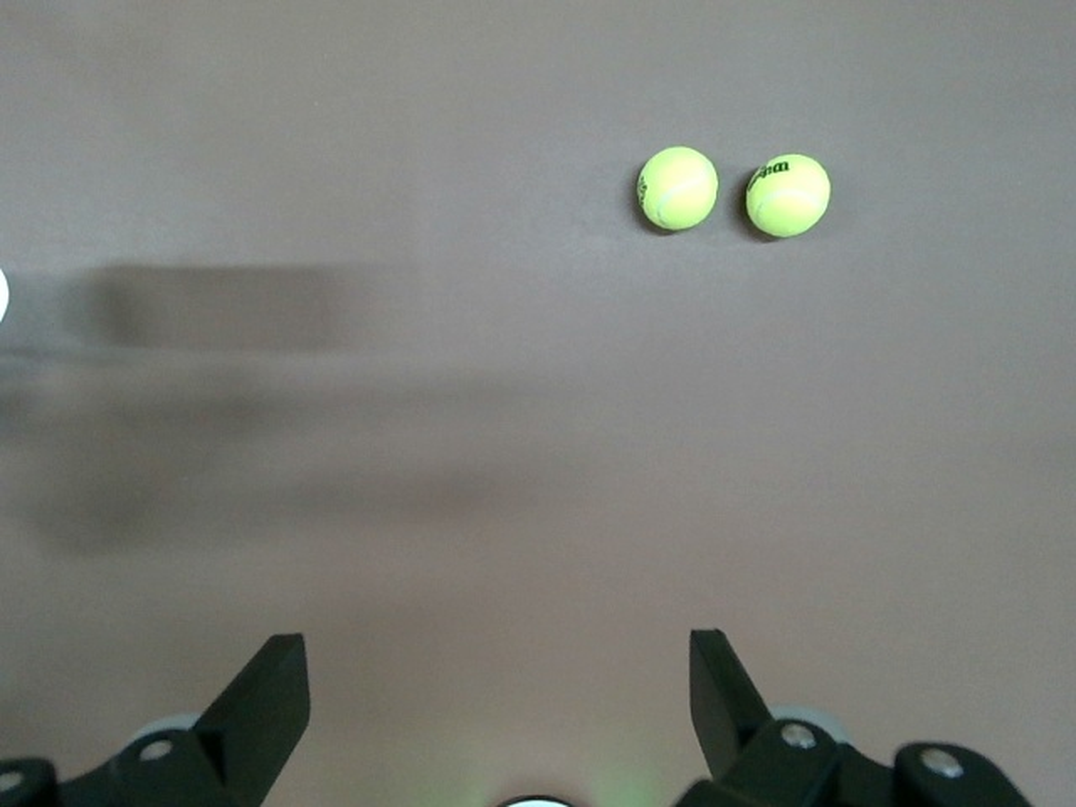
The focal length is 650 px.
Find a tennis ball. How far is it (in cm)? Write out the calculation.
Pixel: (678, 177)
Endpoints: (677, 147), (677, 229)
Apparent size = 229 - 147 = 82 px
True size ≈ 6.7 cm
Distance = focal length · true size / apparent size = 650 · 6.7 / 82 = 53.1 cm
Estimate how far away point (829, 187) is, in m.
0.59
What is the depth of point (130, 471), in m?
0.65
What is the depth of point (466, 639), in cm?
67.4
